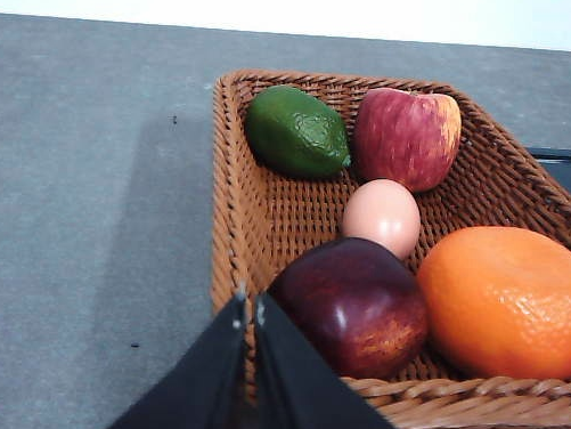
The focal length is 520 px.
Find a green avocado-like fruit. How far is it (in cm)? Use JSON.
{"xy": [298, 131], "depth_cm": 34.9}
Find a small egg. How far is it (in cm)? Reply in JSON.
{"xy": [380, 217], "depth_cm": 28.4}
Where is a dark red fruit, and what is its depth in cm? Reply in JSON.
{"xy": [352, 304], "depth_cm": 19.9}
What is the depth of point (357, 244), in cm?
22.5
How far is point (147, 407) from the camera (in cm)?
7.9
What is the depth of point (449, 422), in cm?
16.6
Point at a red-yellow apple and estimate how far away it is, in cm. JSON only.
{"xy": [406, 138], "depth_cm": 33.4}
